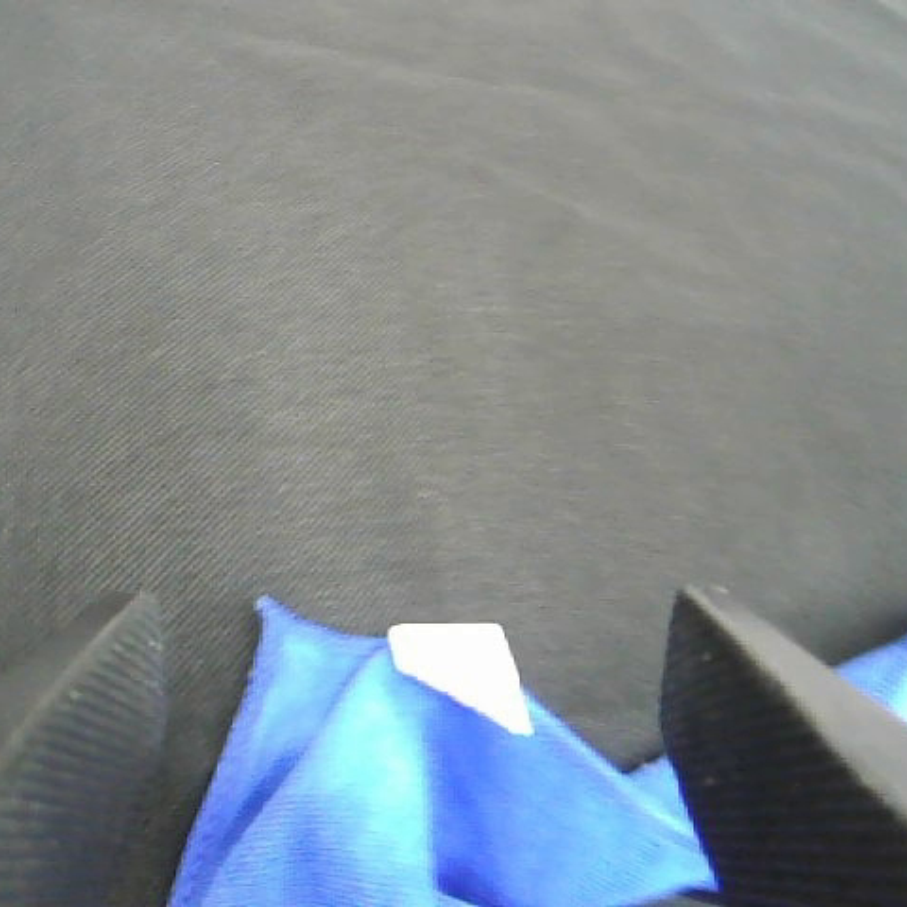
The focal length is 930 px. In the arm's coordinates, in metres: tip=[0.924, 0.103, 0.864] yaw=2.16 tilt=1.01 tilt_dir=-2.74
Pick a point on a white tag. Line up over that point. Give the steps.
White tag: at (424, 656)
Spot straight below the gripper: (253, 843)
Offset right in the picture ≈ 0.040 m
Offset up in the picture ≈ 0.048 m
Picture right, in the arm's axes = (cos(yaw), sin(yaw)) = (cos(2.16), sin(2.16)) = (-0.556, 0.831)
Picture up, in the arm's axes = (-sin(yaw), cos(yaw)) = (-0.831, -0.556)
Move = offset right × picture right + offset up × picture up = 0.040 × (-0.556, 0.831) + 0.048 × (-0.831, -0.556) = (-0.062, 0.007) m
New position = tip + move = (0.924, 0.103) + (-0.062, 0.007) = (0.862, 0.110) m
Distance to move = √((-0.062)² + 0.007²) = 0.062 m
Lined up before the move (within 0.02 m)? 0.062 ≥ 0.02, so no
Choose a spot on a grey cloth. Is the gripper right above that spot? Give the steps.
Grey cloth: at (533, 316)
Spot straight below the gripper: (253, 843)
Offset right in the picture ≈ 0.089 m
Offset up in the picture ≈ 0.191 m
Picture right, in the arm's axes = (cos(yaw), sin(yaw)) = (cos(2.16), sin(2.16)) = (-0.556, 0.831)
Picture up, in the arm's axes = (-sin(yaw), cos(yaw)) = (-0.831, -0.556)
Move = offset right × picture right + offset up × picture up = 0.089 × (-0.556, 0.831) + 0.191 × (-0.831, -0.556) = (-0.208, -0.032) m
New position = tip + move = (0.924, 0.103) + (-0.208, -0.032) = (0.716, 0.071) m
Distance to move = √((-0.208)² + (-0.032)²) = 0.210 m
Lined up (within 0.02 m)? 0.210 ≥ 0.02, so no
